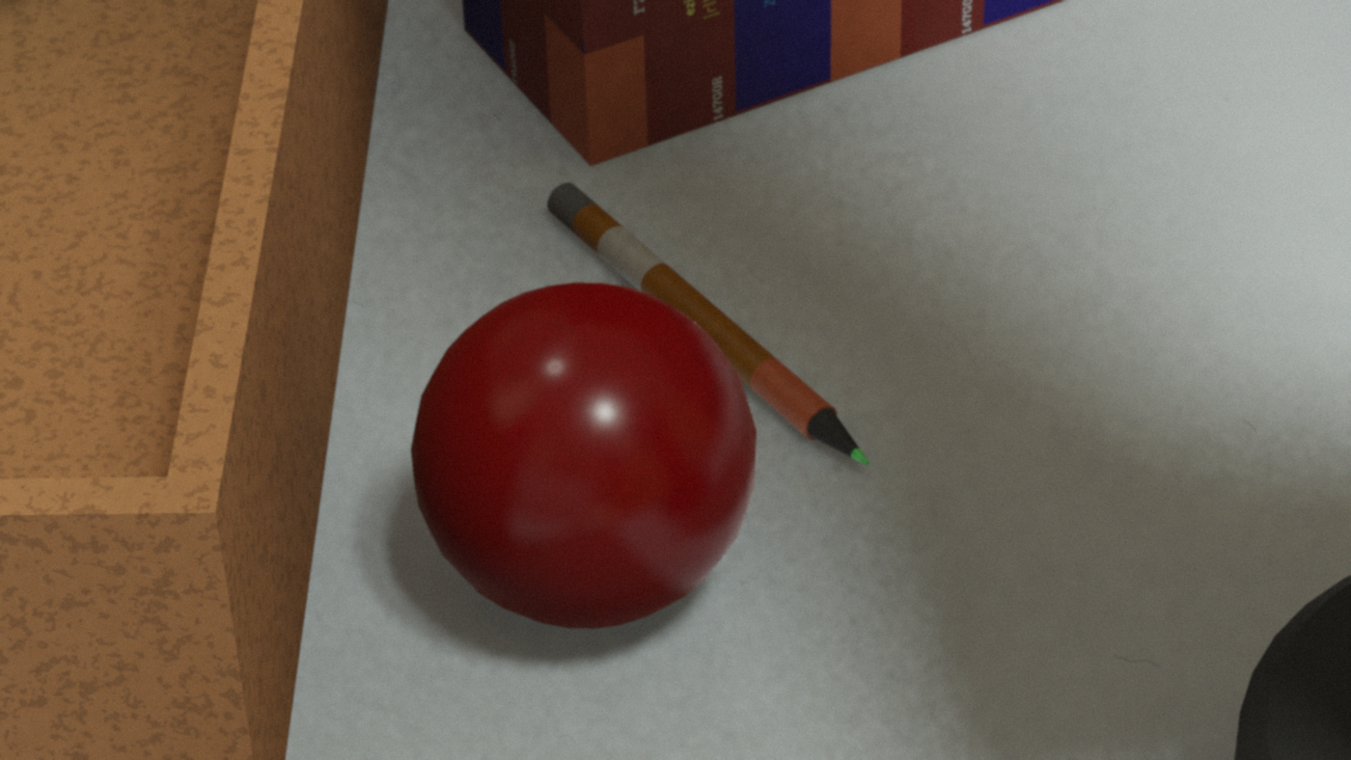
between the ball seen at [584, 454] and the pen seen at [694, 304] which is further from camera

I'd go with the pen.

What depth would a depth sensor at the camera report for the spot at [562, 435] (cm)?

I'd estimate 52.5 cm.

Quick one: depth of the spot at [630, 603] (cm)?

Roughly 53.9 cm.

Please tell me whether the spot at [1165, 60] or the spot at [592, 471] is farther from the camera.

Farther: the spot at [1165, 60]

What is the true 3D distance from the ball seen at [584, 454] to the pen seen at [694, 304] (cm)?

approx 9.7 cm

